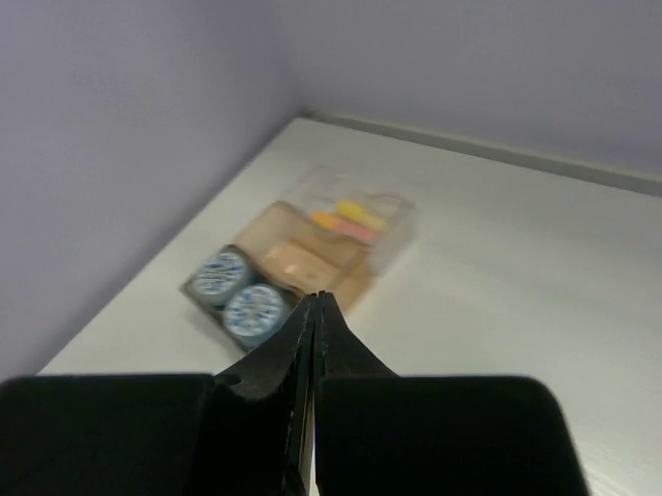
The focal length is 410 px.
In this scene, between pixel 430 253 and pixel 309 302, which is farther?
pixel 430 253

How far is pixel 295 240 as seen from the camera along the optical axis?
567mm

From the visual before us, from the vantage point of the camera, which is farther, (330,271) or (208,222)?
(208,222)

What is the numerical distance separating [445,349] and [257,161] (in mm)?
466

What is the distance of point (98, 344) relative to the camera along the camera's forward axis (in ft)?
1.81

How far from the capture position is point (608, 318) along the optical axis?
0.38 metres

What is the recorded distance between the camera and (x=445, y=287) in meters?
0.45

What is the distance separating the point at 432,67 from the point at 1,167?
54.7 centimetres

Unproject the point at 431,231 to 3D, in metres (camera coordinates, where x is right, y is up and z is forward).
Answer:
(0.122, 0.024, 0.507)

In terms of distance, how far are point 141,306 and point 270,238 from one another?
0.21m

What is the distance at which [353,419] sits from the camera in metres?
0.03

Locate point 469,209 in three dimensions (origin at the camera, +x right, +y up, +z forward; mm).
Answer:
(171, 53, 513)

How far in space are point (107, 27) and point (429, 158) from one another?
452 millimetres

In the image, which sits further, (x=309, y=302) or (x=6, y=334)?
(x=6, y=334)

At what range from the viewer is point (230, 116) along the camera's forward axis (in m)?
0.67

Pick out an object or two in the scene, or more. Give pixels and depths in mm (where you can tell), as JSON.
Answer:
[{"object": "blue-and-white tubs", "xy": [220, 276], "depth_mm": 462}, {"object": "clear box", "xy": [388, 223]}, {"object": "yellow marker", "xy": [359, 210], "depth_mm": 548}, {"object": "orange marker", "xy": [328, 221], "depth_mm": 545}, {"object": "dark grey box", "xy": [207, 307], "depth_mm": 460}, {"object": "tan box", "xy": [295, 258], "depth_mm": 542}]

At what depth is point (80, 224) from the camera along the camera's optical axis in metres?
0.55

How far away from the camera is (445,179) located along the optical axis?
0.56 m
